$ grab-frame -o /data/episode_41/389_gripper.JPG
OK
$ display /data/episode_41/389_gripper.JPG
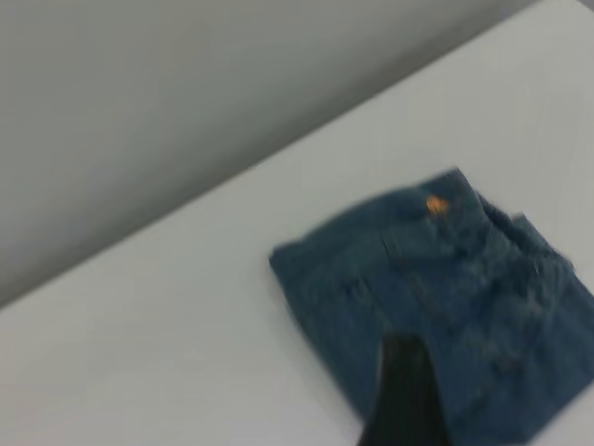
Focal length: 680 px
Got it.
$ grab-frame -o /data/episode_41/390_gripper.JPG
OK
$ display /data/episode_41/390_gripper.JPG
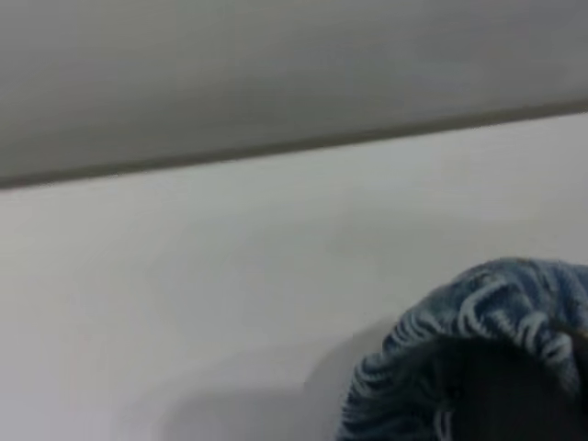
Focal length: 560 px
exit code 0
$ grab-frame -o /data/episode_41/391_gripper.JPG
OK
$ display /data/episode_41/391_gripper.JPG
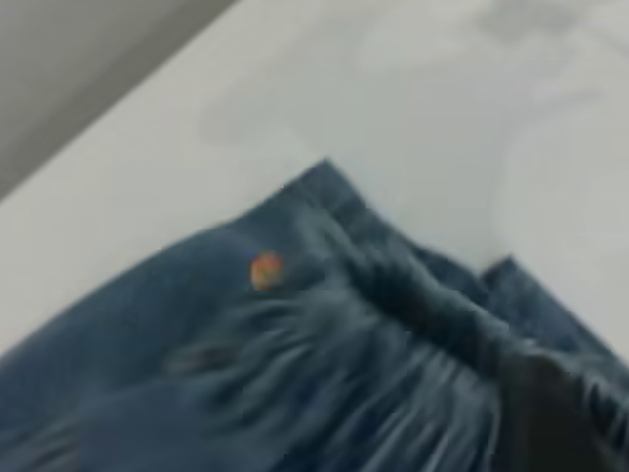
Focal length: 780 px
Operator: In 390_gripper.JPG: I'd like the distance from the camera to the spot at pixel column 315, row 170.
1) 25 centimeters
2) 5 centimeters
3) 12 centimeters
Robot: 1)
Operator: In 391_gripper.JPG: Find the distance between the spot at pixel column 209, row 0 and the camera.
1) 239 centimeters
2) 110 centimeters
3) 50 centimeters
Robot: 3)
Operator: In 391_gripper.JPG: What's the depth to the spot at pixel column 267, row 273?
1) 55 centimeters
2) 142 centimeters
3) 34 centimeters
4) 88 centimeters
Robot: 3)
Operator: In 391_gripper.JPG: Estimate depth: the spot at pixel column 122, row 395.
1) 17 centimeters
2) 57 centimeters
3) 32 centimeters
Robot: 3)
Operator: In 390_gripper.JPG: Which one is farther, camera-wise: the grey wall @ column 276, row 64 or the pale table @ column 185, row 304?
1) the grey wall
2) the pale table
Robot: 1)
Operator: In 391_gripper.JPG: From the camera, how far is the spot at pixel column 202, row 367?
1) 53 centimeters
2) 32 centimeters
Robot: 2)
